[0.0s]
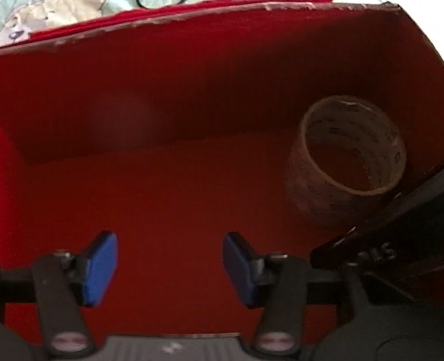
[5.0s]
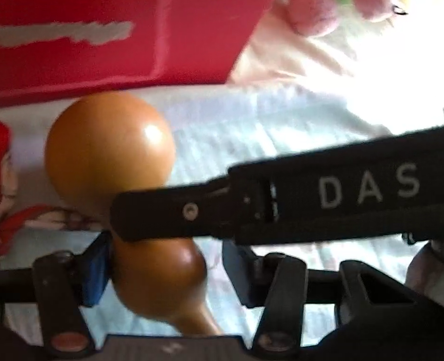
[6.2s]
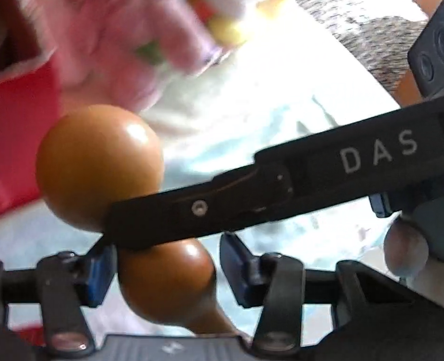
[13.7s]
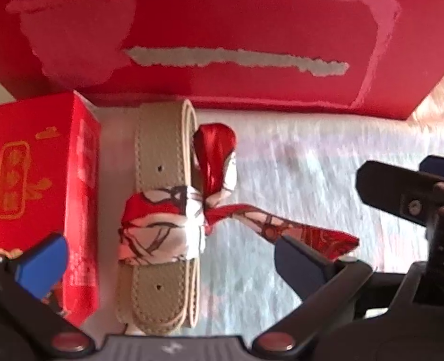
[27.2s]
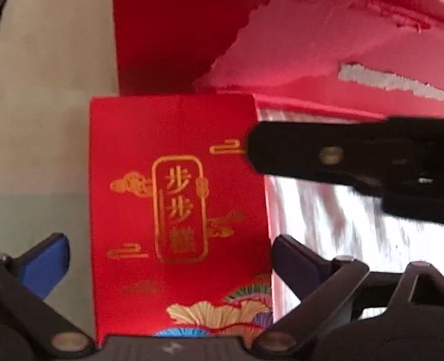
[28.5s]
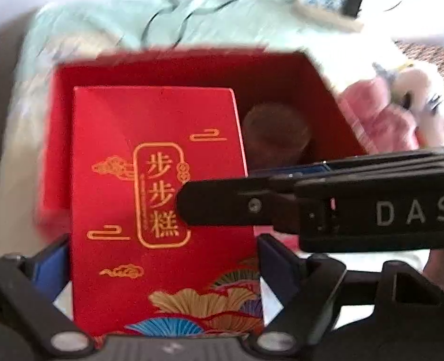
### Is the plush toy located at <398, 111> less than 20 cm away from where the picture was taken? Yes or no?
no

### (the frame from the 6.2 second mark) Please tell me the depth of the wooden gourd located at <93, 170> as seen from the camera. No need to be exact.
11 cm, roughly.

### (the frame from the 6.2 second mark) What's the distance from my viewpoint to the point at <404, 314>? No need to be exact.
Looks like 7 cm.

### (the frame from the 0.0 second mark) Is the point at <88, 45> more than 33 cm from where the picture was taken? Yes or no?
no

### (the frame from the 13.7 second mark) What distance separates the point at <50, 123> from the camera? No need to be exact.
That's 18 cm.

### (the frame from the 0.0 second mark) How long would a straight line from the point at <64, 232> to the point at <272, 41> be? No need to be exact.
About 19 cm.

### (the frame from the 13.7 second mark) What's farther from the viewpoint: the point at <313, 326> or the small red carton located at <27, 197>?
the small red carton located at <27, 197>

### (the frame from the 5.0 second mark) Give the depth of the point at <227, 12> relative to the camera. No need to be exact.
15 cm or so.

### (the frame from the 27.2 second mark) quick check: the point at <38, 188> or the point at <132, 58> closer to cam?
Closer: the point at <132, 58>

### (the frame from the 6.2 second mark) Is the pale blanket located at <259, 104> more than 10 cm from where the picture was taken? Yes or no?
yes

